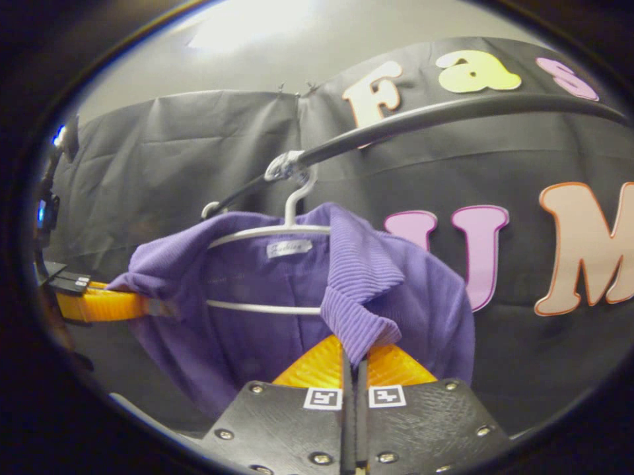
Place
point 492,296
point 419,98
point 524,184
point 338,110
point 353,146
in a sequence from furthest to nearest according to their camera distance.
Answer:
point 338,110 → point 419,98 → point 492,296 → point 524,184 → point 353,146

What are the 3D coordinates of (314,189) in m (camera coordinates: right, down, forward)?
(-0.014, -0.189, 0.722)

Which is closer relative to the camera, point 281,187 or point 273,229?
point 273,229

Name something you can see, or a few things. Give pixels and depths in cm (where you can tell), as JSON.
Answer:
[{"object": "white hanger", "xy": [270, 232]}, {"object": "black rail", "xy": [456, 113], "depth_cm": 9.5}, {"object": "purple ribbed garment", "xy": [257, 316]}]

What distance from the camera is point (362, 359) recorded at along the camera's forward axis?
91 millimetres

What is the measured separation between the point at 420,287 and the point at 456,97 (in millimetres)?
533

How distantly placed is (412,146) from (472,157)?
0.162 metres

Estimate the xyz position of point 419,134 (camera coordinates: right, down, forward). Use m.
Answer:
(0.239, -0.294, 0.417)

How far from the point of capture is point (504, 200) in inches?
10.75

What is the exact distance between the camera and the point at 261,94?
29.38 inches

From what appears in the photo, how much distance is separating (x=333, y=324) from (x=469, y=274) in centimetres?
37.8

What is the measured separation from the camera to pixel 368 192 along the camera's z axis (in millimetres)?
556

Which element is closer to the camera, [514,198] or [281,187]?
[514,198]

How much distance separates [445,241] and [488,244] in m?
0.100

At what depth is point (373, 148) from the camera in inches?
21.11

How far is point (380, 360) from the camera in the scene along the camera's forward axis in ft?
0.294

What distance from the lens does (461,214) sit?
1.135ft

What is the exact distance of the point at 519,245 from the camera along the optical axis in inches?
9.97
